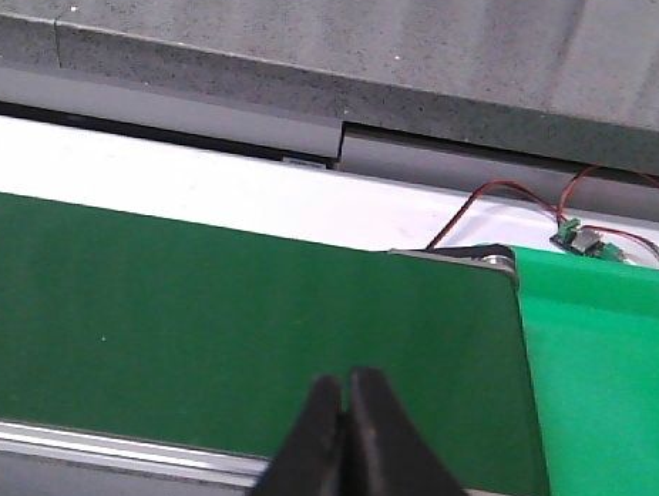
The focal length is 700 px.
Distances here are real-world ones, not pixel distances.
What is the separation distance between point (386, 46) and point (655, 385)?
0.328 metres

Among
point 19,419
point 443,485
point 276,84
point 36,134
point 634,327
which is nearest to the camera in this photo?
point 443,485

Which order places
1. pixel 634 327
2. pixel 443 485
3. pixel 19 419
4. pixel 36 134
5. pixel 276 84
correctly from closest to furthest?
pixel 443 485 → pixel 19 419 → pixel 634 327 → pixel 276 84 → pixel 36 134

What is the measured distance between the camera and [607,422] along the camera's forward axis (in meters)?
0.418

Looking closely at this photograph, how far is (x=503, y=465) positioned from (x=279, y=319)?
0.419ft

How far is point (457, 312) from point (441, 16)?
0.371 metres

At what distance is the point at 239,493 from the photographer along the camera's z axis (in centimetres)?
31.2

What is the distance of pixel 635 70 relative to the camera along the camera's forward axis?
0.609m

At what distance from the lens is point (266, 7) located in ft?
1.986

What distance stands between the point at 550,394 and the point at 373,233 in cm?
17.6

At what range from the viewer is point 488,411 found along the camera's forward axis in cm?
33.2

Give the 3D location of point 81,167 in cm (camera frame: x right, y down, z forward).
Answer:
(-19.2, -6.2, 54.8)

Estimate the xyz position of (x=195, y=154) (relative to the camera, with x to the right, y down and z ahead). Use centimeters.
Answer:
(-11.1, -7.7, 58.2)

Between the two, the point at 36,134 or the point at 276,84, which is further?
the point at 36,134

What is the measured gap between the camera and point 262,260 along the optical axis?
39.3 cm

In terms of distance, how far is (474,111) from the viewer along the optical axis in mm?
533

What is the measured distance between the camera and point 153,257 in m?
0.383

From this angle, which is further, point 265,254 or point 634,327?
point 634,327

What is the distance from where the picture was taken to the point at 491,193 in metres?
0.591

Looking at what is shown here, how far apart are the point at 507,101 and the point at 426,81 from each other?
0.208ft

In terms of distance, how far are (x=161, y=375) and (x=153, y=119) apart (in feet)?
1.031

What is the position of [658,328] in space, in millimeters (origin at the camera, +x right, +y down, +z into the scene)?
(229, 56, 489)

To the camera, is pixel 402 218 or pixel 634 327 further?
pixel 402 218
